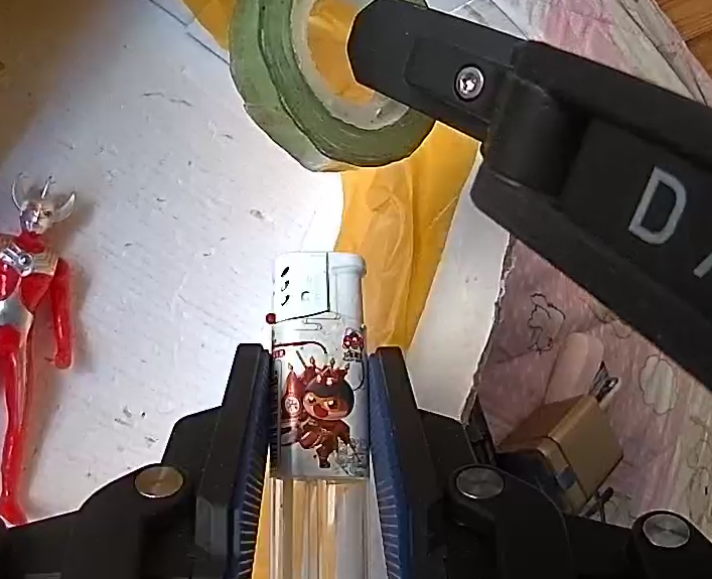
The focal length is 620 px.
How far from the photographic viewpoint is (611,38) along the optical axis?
467mm

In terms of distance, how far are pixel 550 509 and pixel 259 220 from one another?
0.646 ft

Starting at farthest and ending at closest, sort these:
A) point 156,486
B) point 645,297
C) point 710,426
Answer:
point 710,426
point 156,486
point 645,297

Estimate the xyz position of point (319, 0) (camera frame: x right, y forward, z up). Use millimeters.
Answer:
(-6, 107, 54)

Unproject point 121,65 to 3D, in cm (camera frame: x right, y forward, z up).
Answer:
(-9.3, 22.2, 8.7)

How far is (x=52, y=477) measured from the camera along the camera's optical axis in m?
0.20

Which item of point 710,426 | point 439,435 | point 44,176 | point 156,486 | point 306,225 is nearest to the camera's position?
point 156,486

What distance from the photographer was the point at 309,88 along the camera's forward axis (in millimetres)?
105

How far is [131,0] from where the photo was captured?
224mm

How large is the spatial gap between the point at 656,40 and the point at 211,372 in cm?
51.9

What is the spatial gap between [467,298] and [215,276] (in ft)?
0.38

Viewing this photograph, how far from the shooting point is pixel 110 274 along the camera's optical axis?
21.6 cm

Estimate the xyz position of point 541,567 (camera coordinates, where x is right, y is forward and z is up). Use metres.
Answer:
(0.023, 0.069, -0.035)

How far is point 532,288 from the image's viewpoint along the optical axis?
354mm

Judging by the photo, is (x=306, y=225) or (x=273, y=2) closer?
(x=273, y=2)

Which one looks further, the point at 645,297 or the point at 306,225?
the point at 306,225

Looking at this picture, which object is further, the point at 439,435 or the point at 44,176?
the point at 44,176

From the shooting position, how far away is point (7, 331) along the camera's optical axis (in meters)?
0.18

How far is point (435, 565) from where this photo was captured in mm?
75

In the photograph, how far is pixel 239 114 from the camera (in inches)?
9.96

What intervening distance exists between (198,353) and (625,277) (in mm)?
204

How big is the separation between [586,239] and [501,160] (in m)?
0.01

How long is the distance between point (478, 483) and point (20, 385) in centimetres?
16.1
